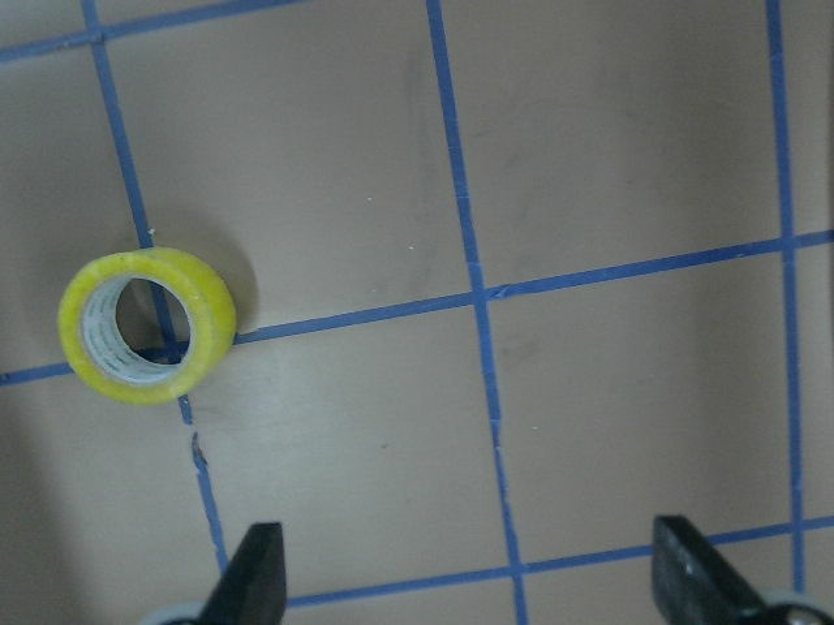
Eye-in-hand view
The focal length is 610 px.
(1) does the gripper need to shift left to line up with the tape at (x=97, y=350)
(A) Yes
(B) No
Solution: (A)
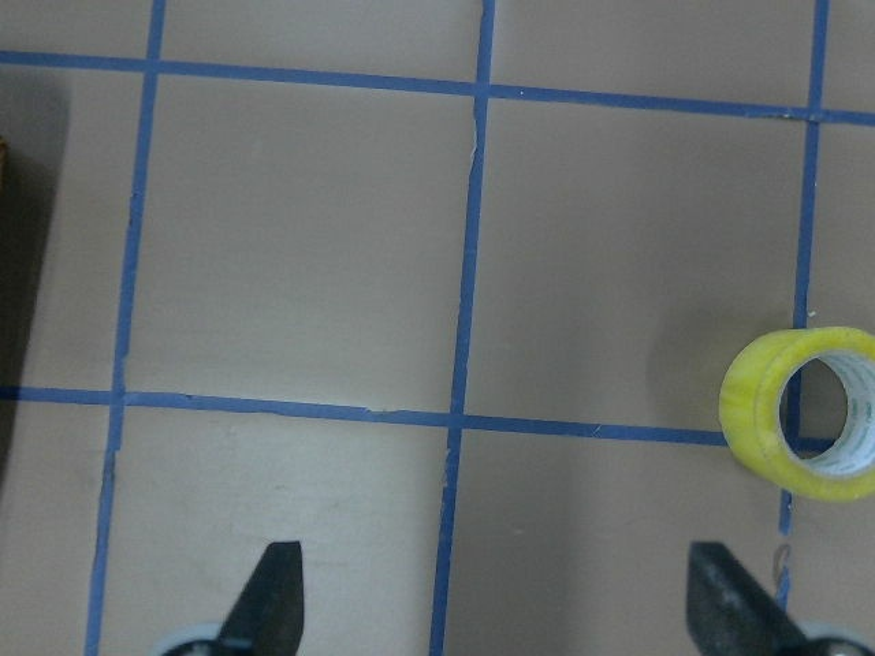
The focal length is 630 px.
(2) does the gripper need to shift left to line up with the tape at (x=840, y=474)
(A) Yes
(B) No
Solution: (B)
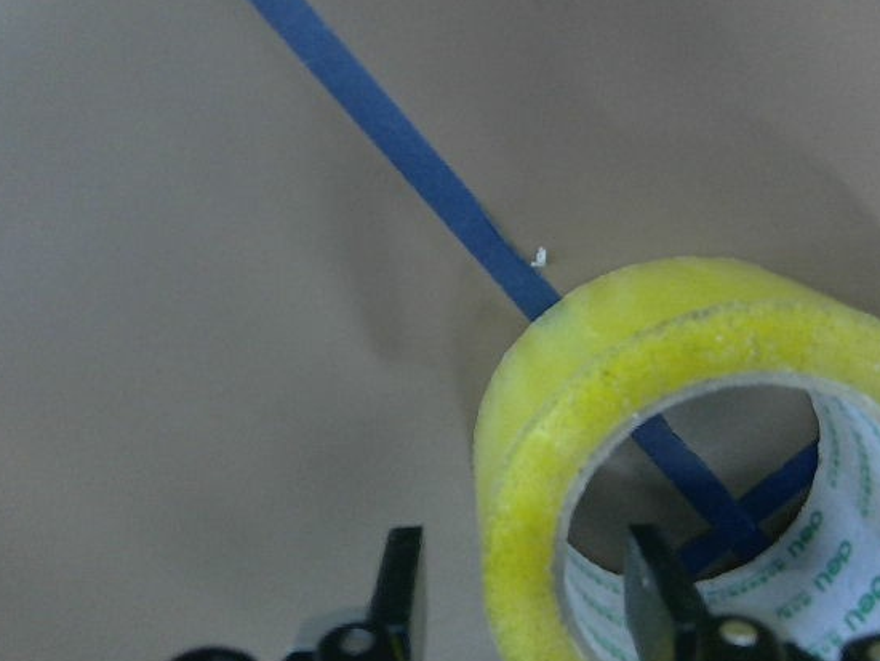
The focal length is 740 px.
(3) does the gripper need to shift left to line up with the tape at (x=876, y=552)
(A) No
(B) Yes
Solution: (A)
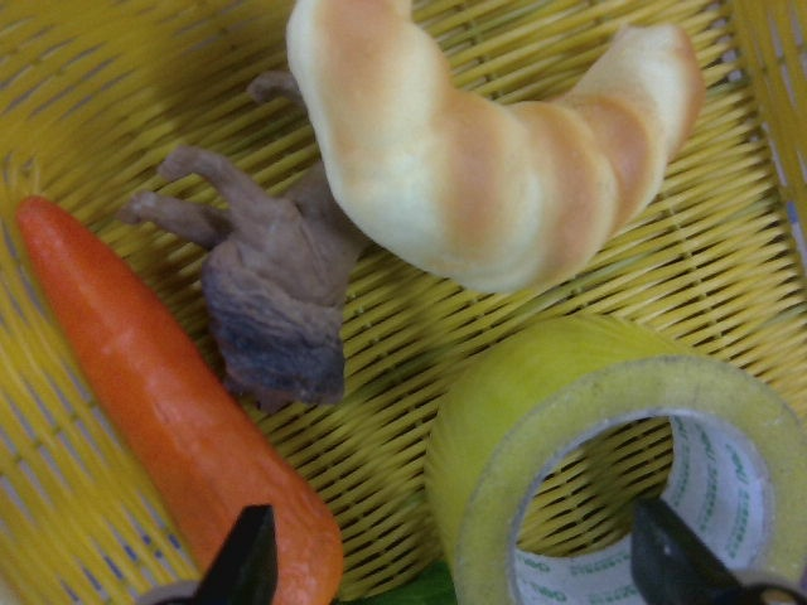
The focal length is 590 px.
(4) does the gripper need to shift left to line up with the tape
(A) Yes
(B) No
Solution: (B)
